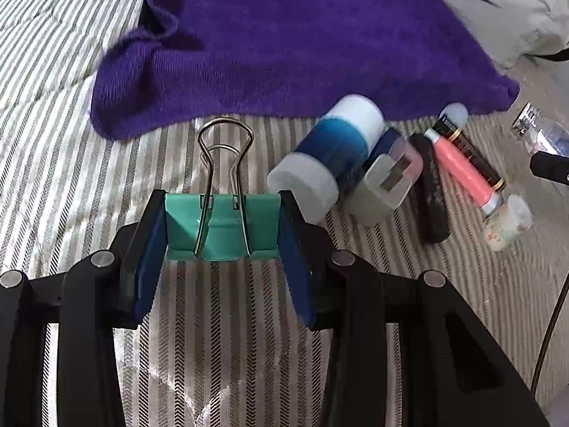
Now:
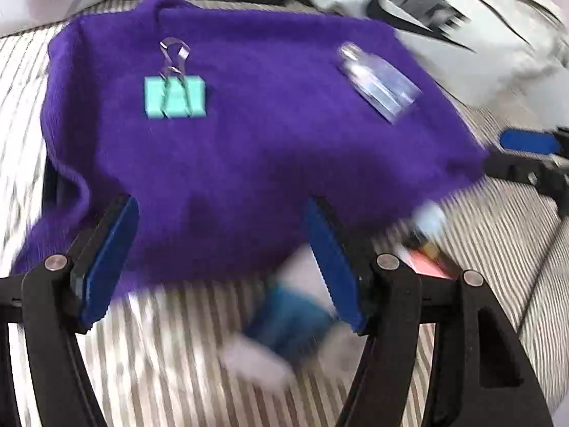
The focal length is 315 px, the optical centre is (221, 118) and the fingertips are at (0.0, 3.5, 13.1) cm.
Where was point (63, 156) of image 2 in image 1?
[160, 2]
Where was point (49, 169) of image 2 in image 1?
[145, 7]
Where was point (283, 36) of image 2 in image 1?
out of view
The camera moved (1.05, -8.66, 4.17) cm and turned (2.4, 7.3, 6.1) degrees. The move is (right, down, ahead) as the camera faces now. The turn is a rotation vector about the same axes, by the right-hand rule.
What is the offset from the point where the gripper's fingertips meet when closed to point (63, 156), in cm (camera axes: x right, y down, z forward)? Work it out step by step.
Match in image 1: (160, 2)
Lens distortion: too large to triangulate
Estimated depth ~ 16.1 cm
Right of the camera ~ -8.9 cm
Down from the camera ~ 2.2 cm
Offset = (right, down, depth) - fingertips = (-8.9, 2.2, 16.1) - (0.0, 3.5, 13.1) = (-8.9, -1.3, 3.0) cm
Would the fingertips close on that exact spot? no
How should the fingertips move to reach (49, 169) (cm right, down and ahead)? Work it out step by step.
Match in image 1: (145, 7)
Lens distortion: too large to triangulate
Estimated depth ~ 15.2 cm
Right of the camera ~ -9.4 cm
Down from the camera ~ 2.8 cm
Offset = (right, down, depth) - fingertips = (-9.4, 2.8, 15.2) - (0.0, 3.5, 13.1) = (-9.4, -0.7, 2.1) cm
Would the fingertips close on that exact spot? no
